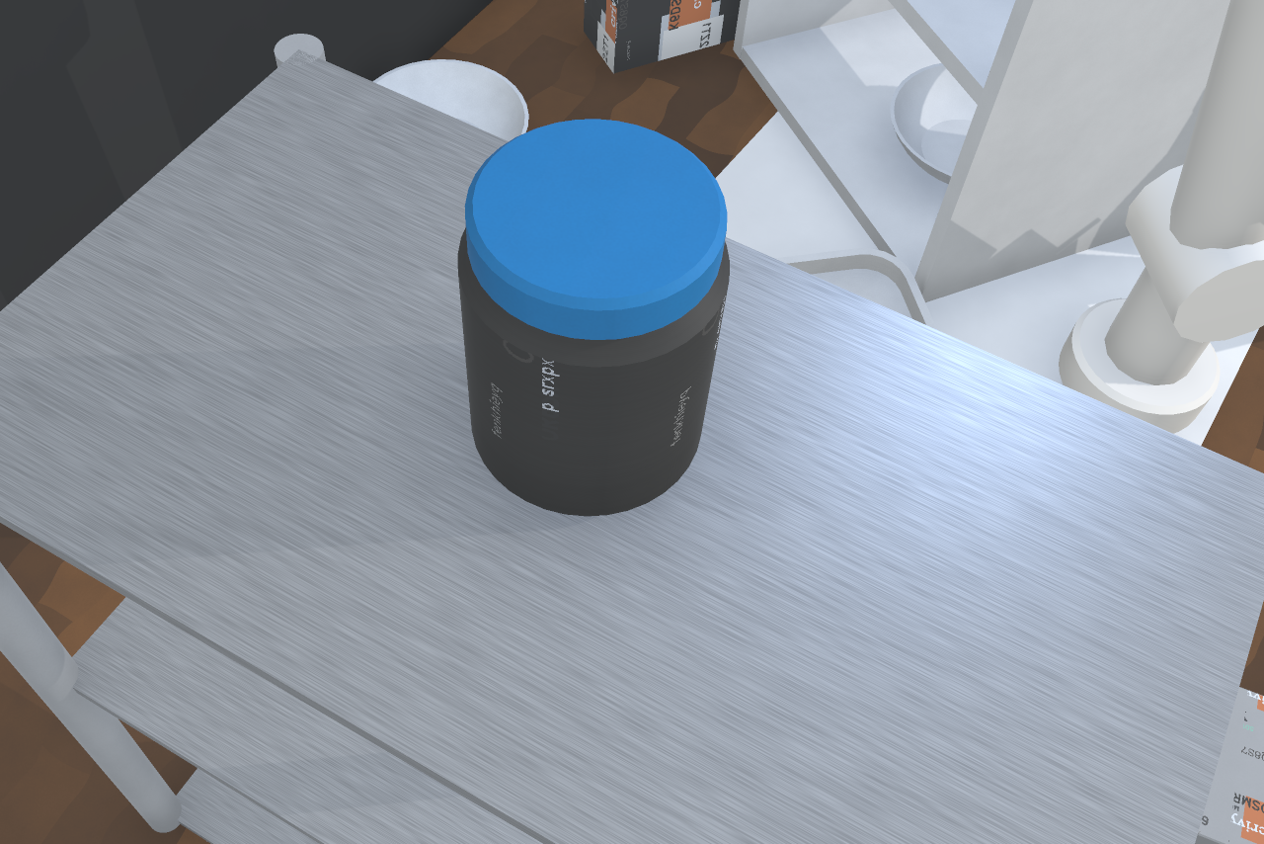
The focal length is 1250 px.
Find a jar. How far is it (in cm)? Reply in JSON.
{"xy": [591, 312], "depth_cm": 29.2}
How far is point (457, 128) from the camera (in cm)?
46.1
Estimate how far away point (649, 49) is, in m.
1.032
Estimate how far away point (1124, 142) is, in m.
0.851
